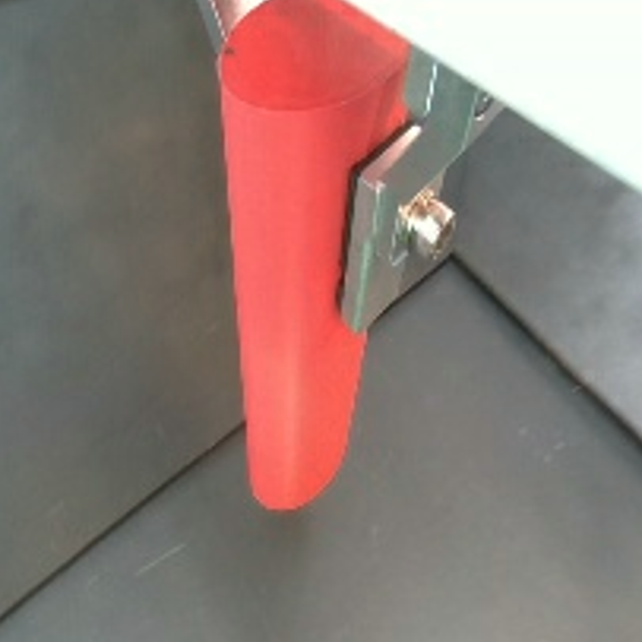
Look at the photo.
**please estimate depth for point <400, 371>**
14 in

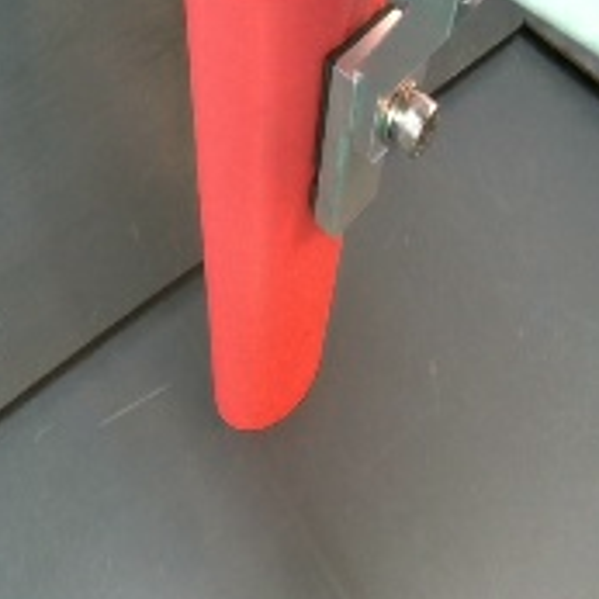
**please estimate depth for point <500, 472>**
9 in

